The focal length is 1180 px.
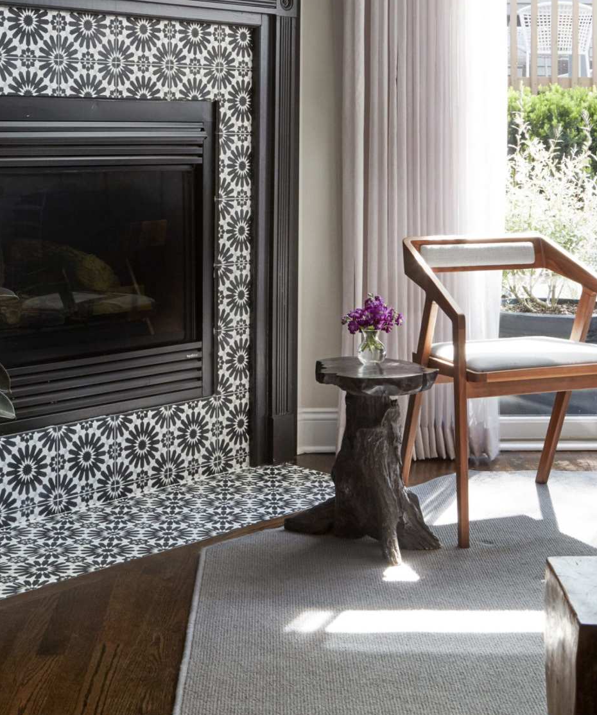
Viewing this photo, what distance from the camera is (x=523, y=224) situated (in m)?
4.32

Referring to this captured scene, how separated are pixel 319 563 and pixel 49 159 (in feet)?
4.39

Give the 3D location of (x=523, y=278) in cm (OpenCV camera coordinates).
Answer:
(81, -28, 427)

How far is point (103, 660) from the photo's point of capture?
2.39 m

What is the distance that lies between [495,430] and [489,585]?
52.7 inches

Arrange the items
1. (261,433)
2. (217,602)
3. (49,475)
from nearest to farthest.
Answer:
(217,602) < (49,475) < (261,433)

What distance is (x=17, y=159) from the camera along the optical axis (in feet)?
10.5

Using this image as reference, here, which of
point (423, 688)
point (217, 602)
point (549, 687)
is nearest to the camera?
point (549, 687)

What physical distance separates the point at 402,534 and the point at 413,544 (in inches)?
1.5

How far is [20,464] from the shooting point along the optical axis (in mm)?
3246

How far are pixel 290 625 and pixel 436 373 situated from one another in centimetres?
88

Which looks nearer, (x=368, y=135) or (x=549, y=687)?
(x=549, y=687)

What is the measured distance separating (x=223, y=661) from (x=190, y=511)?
1.06m

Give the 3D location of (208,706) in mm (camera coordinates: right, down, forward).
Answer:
(-165, 637, 2172)

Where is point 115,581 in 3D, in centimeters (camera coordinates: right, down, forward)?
(-44, 54, 286)

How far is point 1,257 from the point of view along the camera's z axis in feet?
10.6

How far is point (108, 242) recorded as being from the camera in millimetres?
3515

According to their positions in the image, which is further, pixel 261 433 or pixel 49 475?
pixel 261 433

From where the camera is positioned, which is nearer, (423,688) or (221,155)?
(423,688)

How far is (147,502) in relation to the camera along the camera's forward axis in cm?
349

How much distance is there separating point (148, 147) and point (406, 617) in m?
1.64

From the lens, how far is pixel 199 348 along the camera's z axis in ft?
12.2

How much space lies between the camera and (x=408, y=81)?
3.97 m
